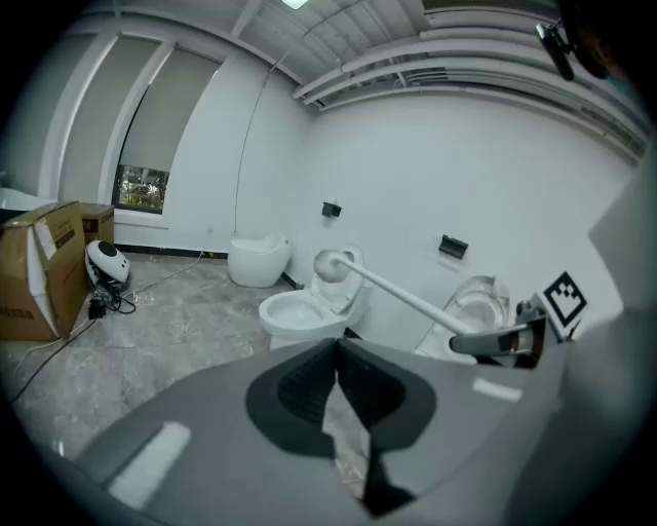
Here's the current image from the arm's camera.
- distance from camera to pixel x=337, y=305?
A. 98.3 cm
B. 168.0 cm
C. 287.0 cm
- A.
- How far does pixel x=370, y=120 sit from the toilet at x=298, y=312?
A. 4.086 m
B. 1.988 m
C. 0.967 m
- B.
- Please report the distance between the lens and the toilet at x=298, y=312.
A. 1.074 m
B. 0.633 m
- A.
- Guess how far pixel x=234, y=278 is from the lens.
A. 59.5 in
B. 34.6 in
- A.
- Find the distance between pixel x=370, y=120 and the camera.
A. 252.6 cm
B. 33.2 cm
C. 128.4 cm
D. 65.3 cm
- C.
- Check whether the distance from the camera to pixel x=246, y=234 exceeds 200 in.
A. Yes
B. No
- B.
